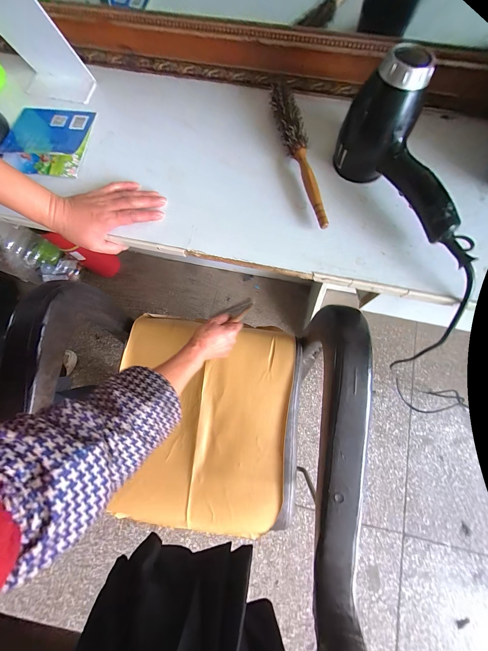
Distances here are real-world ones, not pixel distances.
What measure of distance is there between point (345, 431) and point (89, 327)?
1.106m

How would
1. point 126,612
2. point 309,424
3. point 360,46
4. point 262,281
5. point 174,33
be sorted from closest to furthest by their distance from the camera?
point 126,612
point 360,46
point 174,33
point 309,424
point 262,281

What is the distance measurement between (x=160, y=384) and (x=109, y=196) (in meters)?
0.287

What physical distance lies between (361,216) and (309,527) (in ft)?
3.526

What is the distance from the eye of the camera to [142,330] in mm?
673

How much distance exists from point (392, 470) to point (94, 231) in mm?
1228

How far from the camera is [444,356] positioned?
1069mm

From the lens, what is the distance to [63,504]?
0.582 ft

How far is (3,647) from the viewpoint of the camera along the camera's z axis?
0.287m

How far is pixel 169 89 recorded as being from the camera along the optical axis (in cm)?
43.6

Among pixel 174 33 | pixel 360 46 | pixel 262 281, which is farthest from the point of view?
pixel 262 281

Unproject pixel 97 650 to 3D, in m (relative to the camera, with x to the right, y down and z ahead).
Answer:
(-0.168, 0.372, 0.278)

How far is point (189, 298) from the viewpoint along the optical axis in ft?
3.655

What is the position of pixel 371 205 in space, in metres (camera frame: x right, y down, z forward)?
(0.194, -0.183, 0.371)

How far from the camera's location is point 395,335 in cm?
108.1

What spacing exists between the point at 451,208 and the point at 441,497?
115.1cm

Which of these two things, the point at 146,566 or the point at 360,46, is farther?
the point at 360,46

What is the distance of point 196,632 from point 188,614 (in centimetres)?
1.8

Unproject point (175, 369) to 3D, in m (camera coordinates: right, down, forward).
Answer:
(-0.104, 0.067, 0.372)

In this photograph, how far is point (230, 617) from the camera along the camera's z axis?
277 millimetres

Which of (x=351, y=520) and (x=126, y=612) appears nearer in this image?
(x=126, y=612)

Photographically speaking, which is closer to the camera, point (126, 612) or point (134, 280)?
point (126, 612)

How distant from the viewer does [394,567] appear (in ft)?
2.921
